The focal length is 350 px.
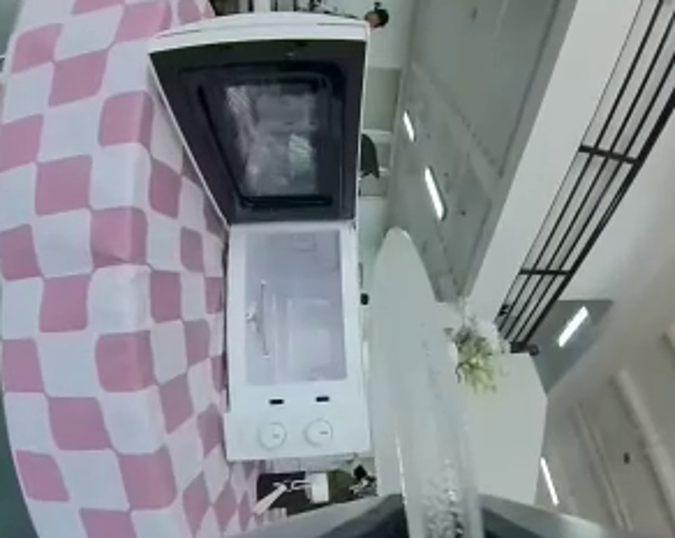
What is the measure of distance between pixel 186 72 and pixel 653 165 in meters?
3.502

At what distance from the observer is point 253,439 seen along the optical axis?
1.751 ft

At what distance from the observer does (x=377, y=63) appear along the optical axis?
196.18 inches

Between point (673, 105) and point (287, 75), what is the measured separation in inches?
126.75

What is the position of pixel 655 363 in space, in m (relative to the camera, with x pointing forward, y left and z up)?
(3.449, -4.367, -1.190)

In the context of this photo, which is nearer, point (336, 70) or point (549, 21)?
point (336, 70)

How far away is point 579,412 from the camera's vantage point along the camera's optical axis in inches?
178.10

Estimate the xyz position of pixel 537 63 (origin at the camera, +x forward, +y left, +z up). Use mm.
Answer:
(2143, -1333, 1562)

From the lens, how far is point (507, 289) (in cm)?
327.3

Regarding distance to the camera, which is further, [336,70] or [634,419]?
[634,419]

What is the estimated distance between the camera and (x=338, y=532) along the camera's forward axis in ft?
0.246

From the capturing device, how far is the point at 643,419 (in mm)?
3328

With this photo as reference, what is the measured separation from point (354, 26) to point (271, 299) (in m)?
0.442

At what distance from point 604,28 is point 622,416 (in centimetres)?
497.7

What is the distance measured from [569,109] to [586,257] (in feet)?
5.801

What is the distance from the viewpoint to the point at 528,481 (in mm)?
3068

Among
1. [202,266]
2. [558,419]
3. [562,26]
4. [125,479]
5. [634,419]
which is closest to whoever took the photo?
[125,479]

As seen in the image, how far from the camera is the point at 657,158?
7.302ft

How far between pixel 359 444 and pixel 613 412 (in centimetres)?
558.9

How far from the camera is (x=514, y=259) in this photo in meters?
3.036

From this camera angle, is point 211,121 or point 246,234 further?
point 246,234

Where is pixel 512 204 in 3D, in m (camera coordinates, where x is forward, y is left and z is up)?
(2.647, -1.394, 0.577)

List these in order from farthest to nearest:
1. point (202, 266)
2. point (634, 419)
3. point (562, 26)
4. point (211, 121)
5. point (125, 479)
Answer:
point (634, 419)
point (562, 26)
point (202, 266)
point (211, 121)
point (125, 479)
